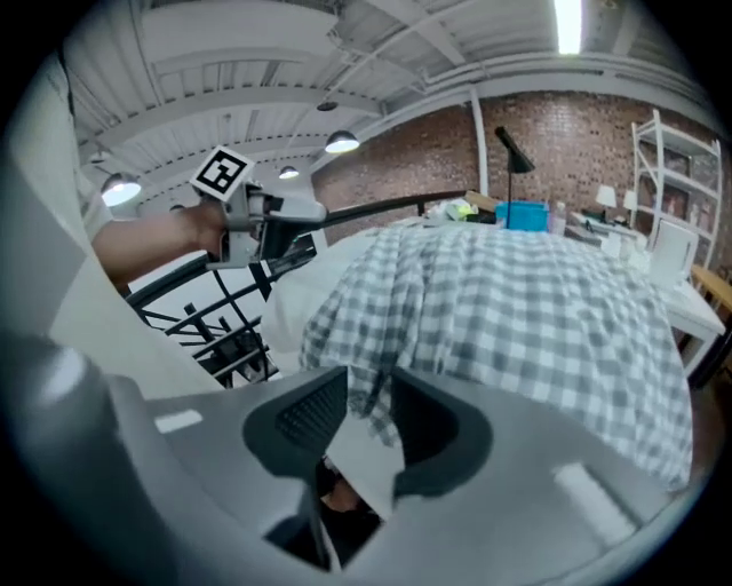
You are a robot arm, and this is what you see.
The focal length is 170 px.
the surface at (420, 200) vs the surface at (359, 213) farther:
the surface at (420, 200)
range to the surface at (414, 141):
2.56 m
measured depth of the surface at (469, 140):
1.91 m
range to the surface at (386, 220):
4.01 m
